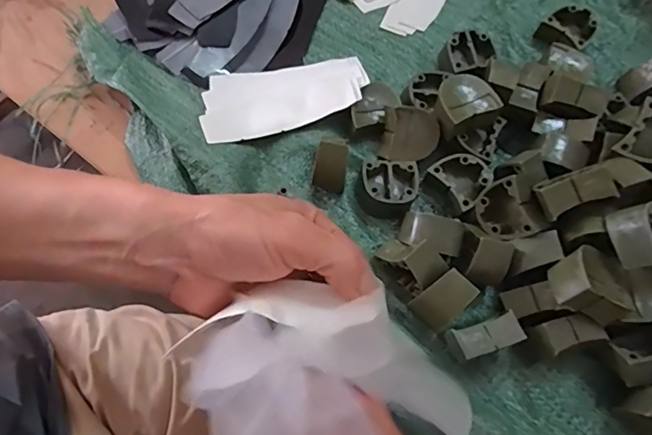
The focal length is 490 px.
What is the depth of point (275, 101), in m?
0.409
